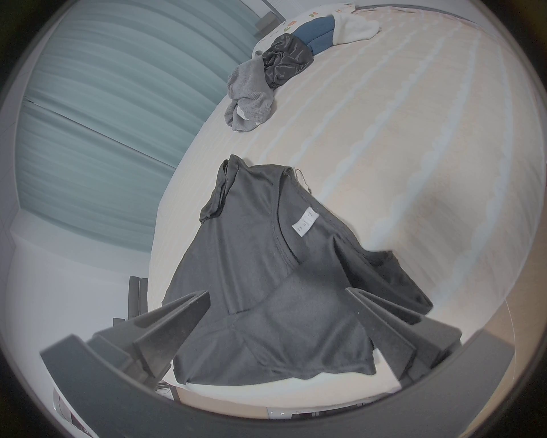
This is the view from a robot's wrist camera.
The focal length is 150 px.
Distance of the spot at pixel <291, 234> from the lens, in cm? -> 18 centimetres
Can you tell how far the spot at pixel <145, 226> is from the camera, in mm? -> 1787 millimetres
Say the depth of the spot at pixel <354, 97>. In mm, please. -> 169 millimetres
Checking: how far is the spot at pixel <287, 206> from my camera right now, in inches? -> 8 inches
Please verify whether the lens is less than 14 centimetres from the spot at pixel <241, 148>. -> no
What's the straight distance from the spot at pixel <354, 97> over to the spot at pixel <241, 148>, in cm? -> 26 centimetres
